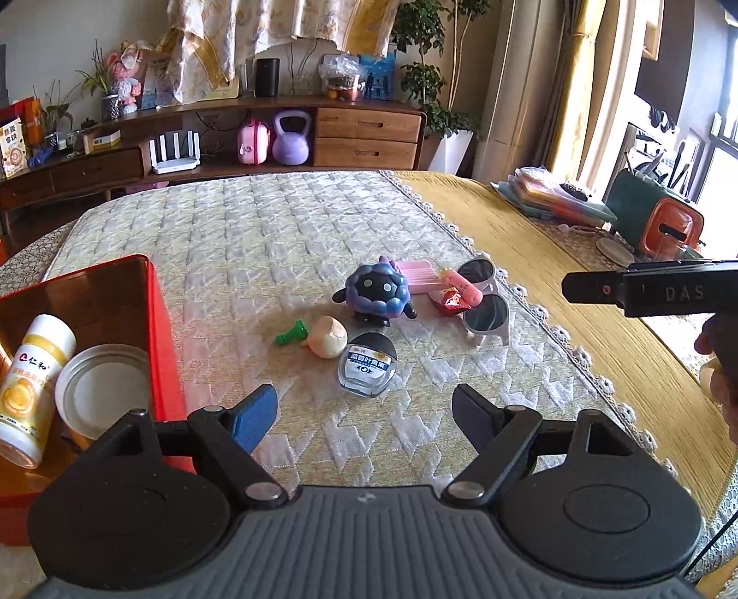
Weighing pixel <439, 206> against pixel <126, 378> for camera distance, the nearer is pixel <126, 378>.
The straight-line distance between pixel <126, 378> and pixel <439, 206> is 45.9 cm.
Measured from the camera, pixel <567, 193> sits behind pixel <226, 258> by 19.4 cm.
Of the pair pixel <155, 321> and pixel <133, 249>, the one farther out is pixel <133, 249>.
The estimated depth of pixel <598, 116> from the camera is 122.3 cm.
The 3D distance between pixel <133, 249> and pixel <226, 258> comes to 12.6 cm.
